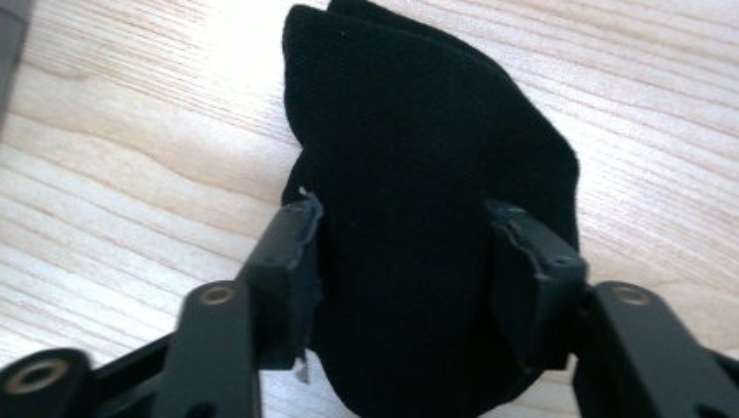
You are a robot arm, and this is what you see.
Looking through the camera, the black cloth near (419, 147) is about 8.0 cm away.
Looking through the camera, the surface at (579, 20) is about 11.0 cm away.
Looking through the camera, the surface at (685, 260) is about 11.4 cm away.
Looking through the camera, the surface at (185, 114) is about 11.3 cm away.
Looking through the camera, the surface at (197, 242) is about 11.5 cm away.
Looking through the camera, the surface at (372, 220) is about 8.4 cm away.
